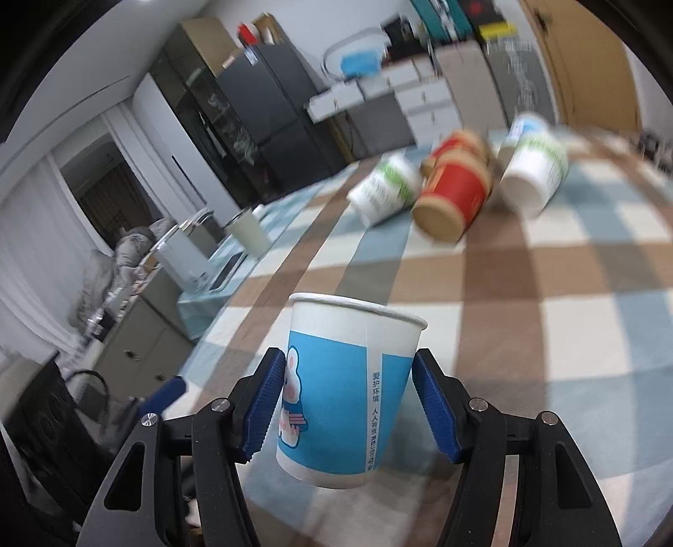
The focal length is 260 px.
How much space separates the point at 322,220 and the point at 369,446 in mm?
424

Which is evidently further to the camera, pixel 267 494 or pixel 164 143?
pixel 164 143

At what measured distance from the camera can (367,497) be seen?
0.122 metres

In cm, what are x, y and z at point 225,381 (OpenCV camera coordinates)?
(-14.0, 10.3, 26.0)

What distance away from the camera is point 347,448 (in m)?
0.090

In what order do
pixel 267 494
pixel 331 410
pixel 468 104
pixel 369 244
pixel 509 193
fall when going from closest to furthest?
pixel 331 410, pixel 267 494, pixel 509 193, pixel 369 244, pixel 468 104

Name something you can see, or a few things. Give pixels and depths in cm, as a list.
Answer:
- blue cup [349, 387]: 9.2 cm

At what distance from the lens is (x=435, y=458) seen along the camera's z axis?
0.125 m

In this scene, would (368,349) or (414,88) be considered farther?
(414,88)

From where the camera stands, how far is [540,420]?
0.059 meters

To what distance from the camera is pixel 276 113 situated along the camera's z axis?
1.802 meters

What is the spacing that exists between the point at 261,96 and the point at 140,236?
1.530 m

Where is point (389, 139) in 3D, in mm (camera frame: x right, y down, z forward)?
(384, -1391, 2062)

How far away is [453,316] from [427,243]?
109 mm

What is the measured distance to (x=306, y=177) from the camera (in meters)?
2.271

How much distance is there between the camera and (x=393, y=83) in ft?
4.231

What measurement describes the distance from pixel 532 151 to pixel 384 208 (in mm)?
206

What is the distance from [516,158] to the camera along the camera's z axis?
212mm
